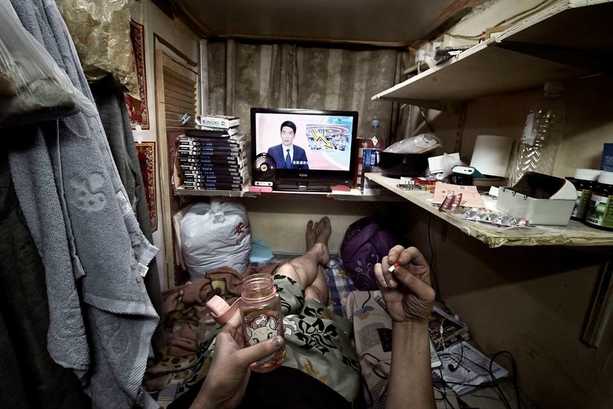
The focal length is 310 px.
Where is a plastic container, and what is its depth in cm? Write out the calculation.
Location: (540, 135)
Edges: (514, 184), (560, 82)
Size in the image = √((560 − 514)² + (184 − 82)²) = 112 px
Physical size ≈ 30.2 cm
Distance = focal length × physical size / size in the image = 310 × 30.2 / 112 = 83.6 cm
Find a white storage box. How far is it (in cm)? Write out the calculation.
Location: (539, 199)
Edges: (498, 197), (574, 201)
Size in the image = √((574 − 498)² + (201 − 197)²) = 76 px
Physical size ≈ 14.6 cm
Distance = focal length × physical size / size in the image = 310 × 14.6 / 76 = 59.6 cm
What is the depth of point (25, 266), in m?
0.58
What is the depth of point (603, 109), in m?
0.73
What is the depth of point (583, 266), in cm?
76.4
